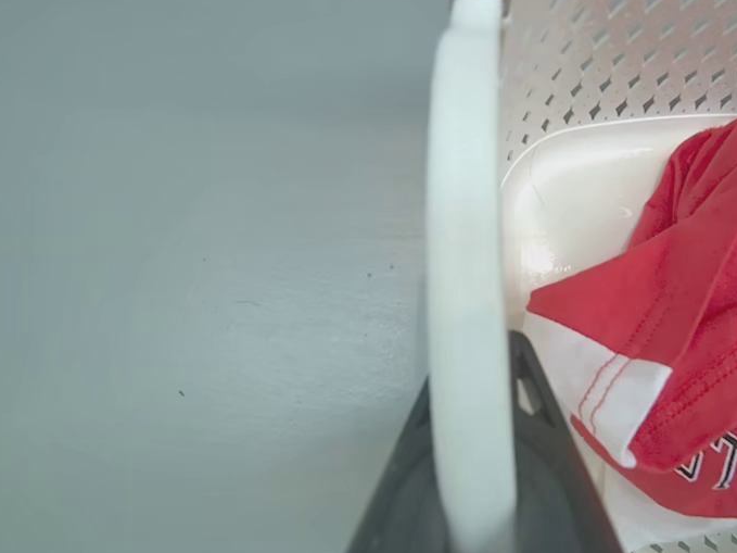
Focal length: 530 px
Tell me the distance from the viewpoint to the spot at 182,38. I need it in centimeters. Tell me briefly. Somewhere near 24.1 cm.
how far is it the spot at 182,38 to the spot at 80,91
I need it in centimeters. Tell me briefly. Roughly 4.6 cm.
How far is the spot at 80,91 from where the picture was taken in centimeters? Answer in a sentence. I'd estimate 24.5 cm.
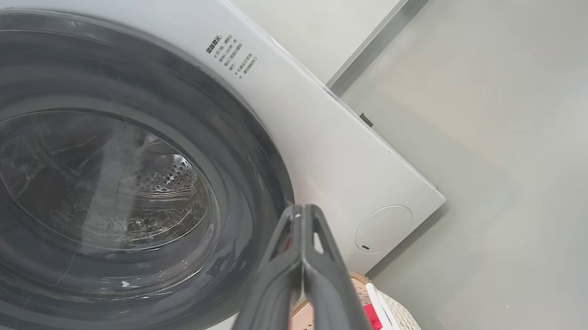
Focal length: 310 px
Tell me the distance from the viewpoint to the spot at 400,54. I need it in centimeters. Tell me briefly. Somewhere near 100.6 cm.
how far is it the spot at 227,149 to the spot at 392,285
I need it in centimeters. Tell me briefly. Roughly 40.6 cm.
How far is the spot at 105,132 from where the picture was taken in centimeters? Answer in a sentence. I'd estimate 40.4 cm.
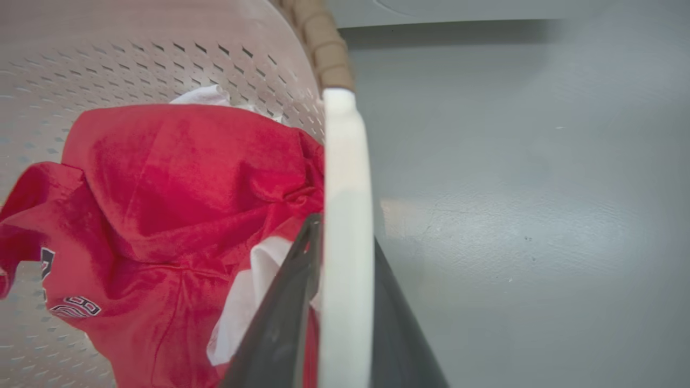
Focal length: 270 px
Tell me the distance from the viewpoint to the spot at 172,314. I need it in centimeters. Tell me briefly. Somewhere near 14.4 cm.
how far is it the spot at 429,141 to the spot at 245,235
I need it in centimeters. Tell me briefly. Roughly 14.5 cm.
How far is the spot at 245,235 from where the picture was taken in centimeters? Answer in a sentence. I'd estimate 15.2 cm.
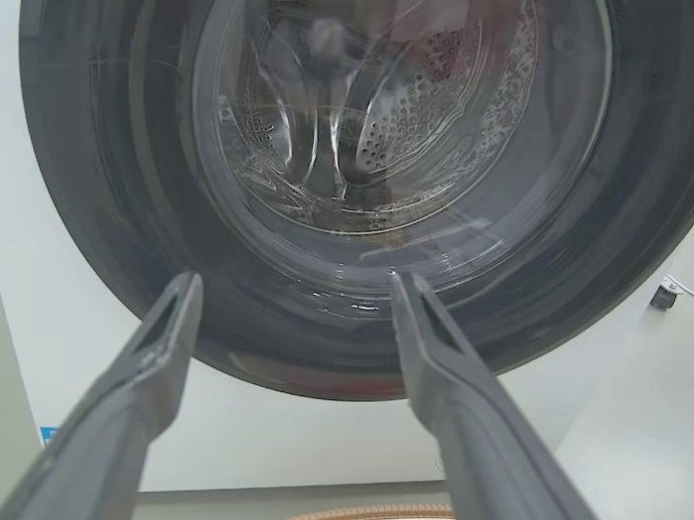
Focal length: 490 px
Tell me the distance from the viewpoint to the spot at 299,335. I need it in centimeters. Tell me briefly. Somewhere near 41.3 cm.
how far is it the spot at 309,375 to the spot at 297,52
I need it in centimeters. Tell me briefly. Roughly 26.3 cm.
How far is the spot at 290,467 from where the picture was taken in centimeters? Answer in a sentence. I'd estimate 56.0 cm.
